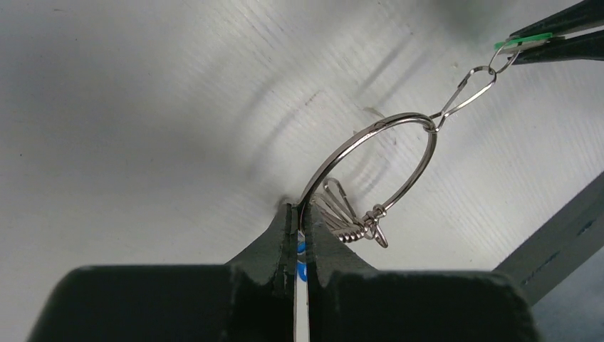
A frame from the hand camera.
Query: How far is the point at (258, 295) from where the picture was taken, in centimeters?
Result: 4.3 centimeters.
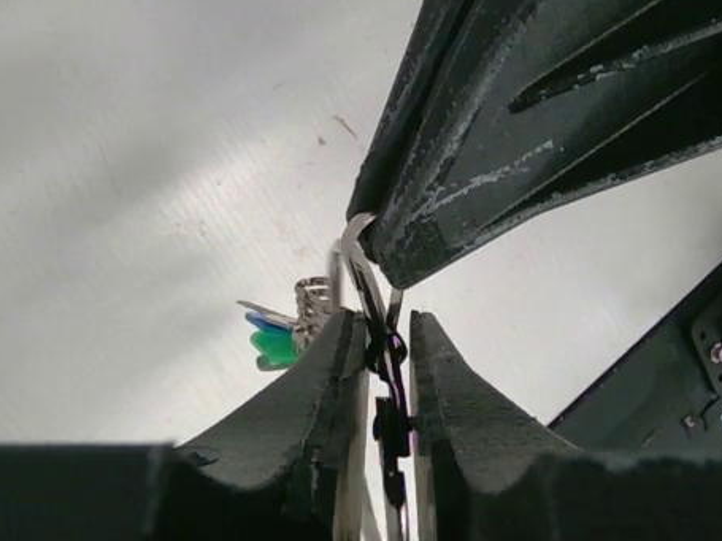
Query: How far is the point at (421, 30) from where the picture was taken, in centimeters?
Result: 10.6 centimeters.
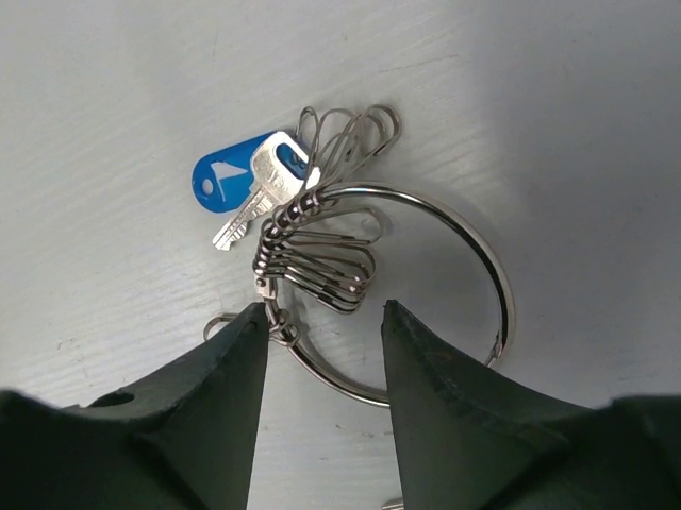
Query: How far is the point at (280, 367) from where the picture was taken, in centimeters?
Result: 18.0 centimeters.
